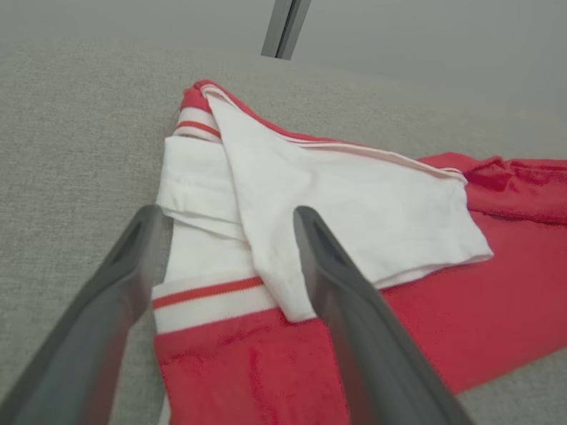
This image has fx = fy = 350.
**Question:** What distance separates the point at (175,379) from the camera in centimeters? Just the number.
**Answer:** 11.3

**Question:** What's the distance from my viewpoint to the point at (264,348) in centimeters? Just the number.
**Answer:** 12.9

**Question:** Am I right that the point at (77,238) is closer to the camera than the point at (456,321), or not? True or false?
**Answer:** True

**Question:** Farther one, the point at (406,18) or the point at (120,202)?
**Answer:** point at (406,18)

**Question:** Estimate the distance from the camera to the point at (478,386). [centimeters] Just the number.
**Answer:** 16.6

